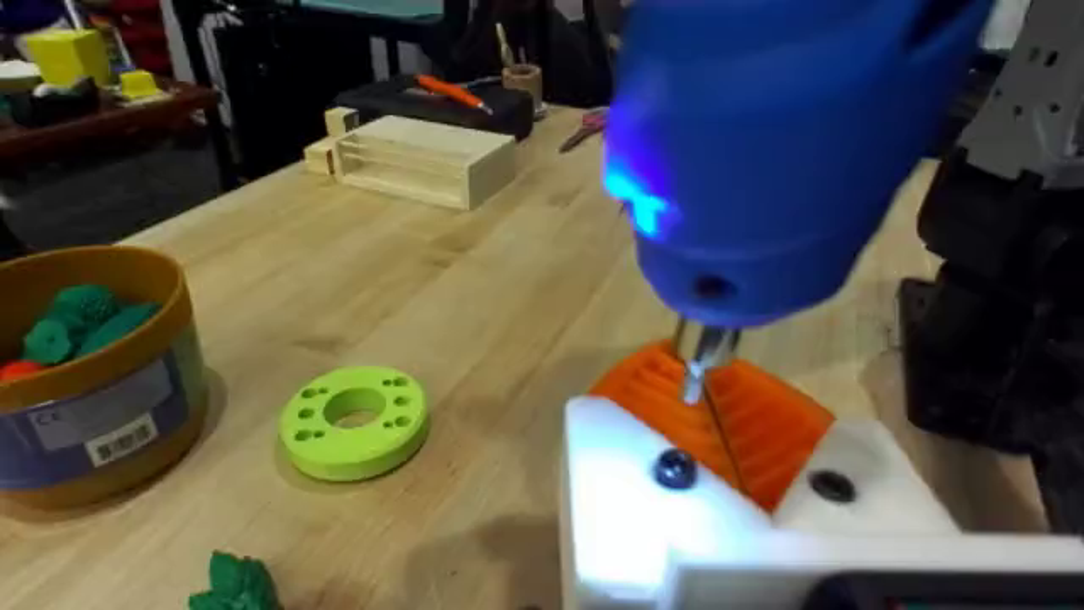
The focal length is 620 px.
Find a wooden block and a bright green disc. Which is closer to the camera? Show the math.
Wooden block: pixel (437, 163), depth ≈ 68.5 cm
Bright green disc: pixel (356, 415), depth ≈ 40.0 cm
Depths: 40.0 < 68.5
Closer: bright green disc
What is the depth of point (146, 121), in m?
1.35
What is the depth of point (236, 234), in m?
0.62
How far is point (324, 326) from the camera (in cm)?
49.0
